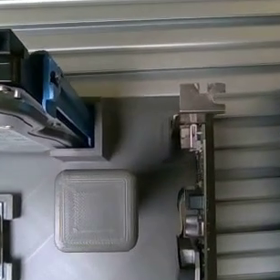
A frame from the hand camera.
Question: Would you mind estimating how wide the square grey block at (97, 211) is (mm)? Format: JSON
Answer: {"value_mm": 29}

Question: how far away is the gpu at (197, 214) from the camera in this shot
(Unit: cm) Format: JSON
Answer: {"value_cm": 19.0}

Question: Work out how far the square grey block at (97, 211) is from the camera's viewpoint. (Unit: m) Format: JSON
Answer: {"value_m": 0.122}

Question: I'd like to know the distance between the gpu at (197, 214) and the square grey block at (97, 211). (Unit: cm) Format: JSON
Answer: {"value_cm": 8.0}

